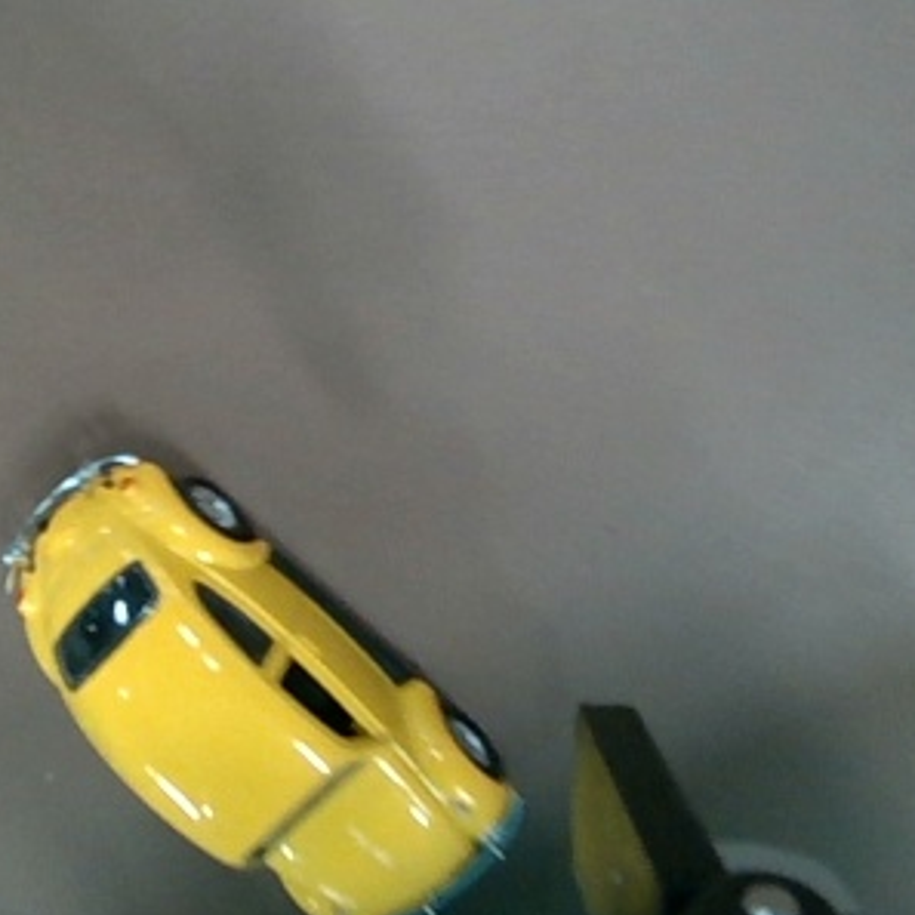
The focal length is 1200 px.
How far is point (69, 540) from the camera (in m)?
0.23
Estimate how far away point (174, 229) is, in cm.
24.0
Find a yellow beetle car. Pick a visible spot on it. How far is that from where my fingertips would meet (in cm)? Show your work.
Where the fingertips would meet: at (236, 731), depth ≈ 16.4 cm
Yellow beetle car: at (257, 725), depth ≈ 21.9 cm
Forward = object depth - fingertip depth = 21.9 - 16.4 = 5.5 cm
Right of the fingertips ≈ 0.0 cm
Down from the fingertips ≈ 1.9 cm
Distance = √(forward² + right² + down²) = √(5.5² + 0.0² + 1.9²) = 5.8 cm
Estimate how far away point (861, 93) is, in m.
0.22
